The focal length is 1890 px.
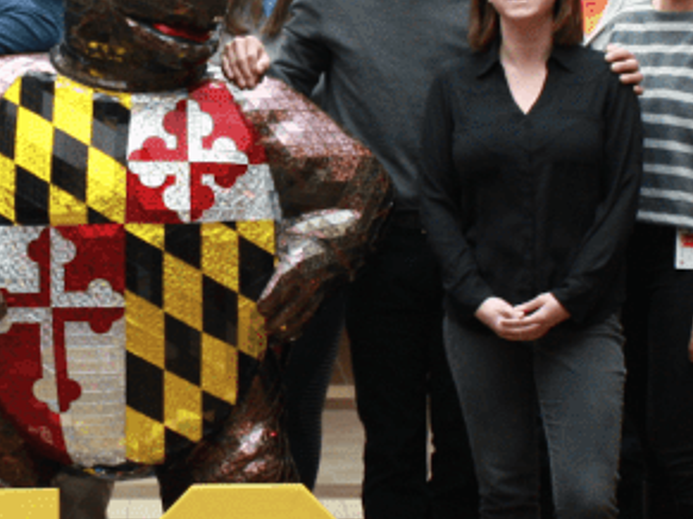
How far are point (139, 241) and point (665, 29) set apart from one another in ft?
3.47

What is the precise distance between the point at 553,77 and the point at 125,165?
31.0 inches

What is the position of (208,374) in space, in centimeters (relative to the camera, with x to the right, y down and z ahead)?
(-25, 21, 345)

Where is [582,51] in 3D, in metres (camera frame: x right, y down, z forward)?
(0.42, -0.38, 3.46)

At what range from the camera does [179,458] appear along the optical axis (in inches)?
138

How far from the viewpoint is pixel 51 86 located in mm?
3424

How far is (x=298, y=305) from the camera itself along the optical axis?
346 centimetres

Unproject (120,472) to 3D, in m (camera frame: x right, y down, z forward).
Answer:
(-0.42, 0.40, 3.49)

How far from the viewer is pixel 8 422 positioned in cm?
347

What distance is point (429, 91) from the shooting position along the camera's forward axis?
11.7 ft

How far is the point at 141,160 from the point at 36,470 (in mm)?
634

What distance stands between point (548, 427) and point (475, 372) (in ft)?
0.54

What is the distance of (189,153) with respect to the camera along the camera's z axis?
134 inches

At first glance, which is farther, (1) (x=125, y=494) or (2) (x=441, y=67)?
(1) (x=125, y=494)

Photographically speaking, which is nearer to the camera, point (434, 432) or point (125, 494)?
point (434, 432)

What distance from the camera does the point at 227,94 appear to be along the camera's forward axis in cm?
348

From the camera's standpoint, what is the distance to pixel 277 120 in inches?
137

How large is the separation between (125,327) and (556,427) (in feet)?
2.61

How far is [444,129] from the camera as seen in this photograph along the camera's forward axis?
11.3ft

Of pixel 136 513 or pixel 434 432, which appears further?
pixel 136 513

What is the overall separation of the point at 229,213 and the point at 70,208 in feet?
0.95
